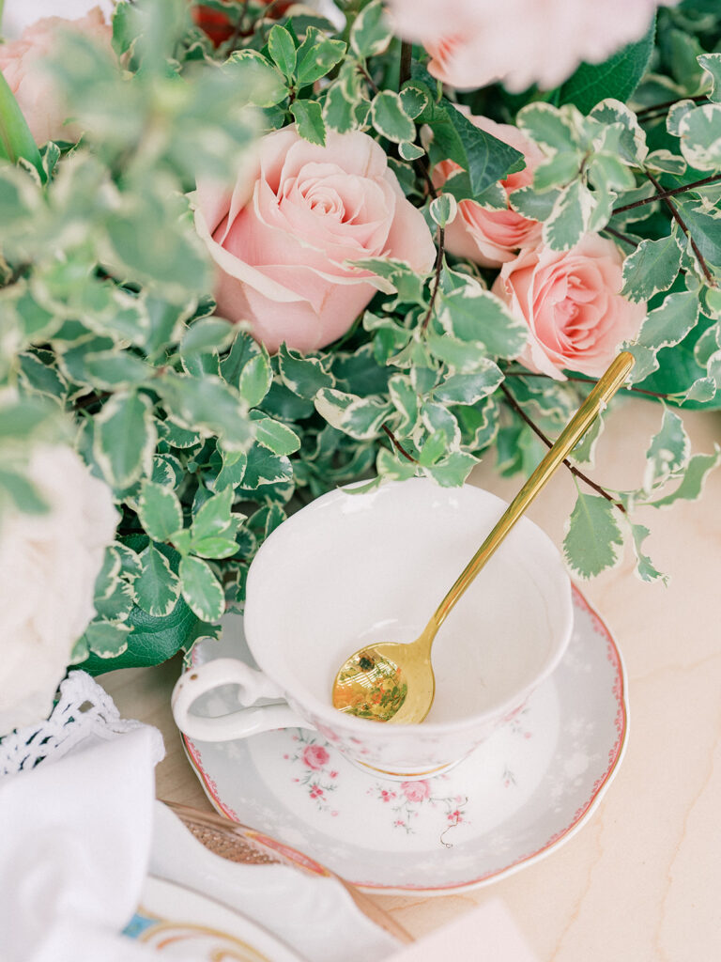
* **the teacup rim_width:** 8.8 centimeters.
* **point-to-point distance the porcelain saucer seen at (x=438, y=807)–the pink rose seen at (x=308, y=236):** 17.4 centimeters.
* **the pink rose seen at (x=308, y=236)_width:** 6.3 centimeters.
